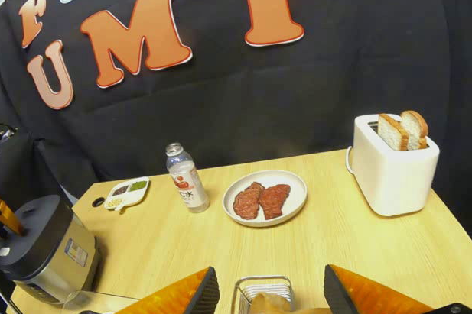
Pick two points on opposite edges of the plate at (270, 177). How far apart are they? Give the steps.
Actual span ≈ 20.2 cm
Edge pixels: (222, 198), (305, 198)
Span in pixels = 305 − 222 = 83 px
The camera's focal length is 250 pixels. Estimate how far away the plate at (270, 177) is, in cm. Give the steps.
Depth = focal length × actual span ÷ span in pixels = 250 × 20.2 ÷ 83 = 60.8 cm
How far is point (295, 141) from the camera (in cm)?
76.3
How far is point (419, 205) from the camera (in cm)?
41.2
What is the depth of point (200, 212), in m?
0.588
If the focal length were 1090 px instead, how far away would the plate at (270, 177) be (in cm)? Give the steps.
Depth = focal length × actual span ÷ span in pixels = 1090 × 20.2 ÷ 83 = 265.3 cm
